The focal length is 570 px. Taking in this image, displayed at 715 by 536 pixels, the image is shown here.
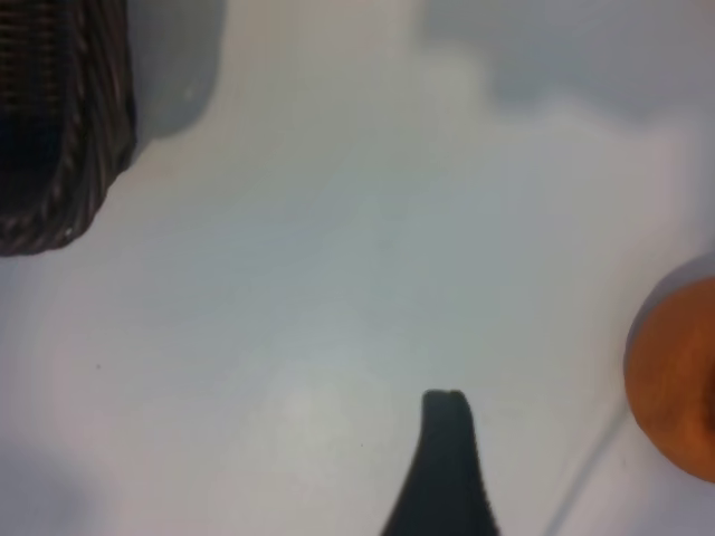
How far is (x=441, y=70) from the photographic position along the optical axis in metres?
0.317

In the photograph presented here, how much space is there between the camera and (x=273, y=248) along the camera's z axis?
32.4 centimetres

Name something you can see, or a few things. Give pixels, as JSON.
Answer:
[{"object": "basket", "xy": [68, 168]}, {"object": "orange", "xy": [676, 379]}]

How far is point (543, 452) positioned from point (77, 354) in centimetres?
27.0

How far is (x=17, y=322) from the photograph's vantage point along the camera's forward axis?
1.092 feet

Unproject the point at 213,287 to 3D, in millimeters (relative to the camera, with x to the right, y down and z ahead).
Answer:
(-84, 18, 326)

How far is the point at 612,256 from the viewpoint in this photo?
1.046 feet

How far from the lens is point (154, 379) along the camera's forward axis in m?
0.329

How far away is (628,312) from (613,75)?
0.427ft

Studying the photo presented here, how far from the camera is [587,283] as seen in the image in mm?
319

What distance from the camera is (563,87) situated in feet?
1.030

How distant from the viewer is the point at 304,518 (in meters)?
0.328

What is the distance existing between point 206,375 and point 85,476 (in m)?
0.091

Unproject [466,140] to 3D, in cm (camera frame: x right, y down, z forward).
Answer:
(5.8, -6.4, 31.7)

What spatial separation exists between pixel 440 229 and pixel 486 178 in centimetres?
3.8
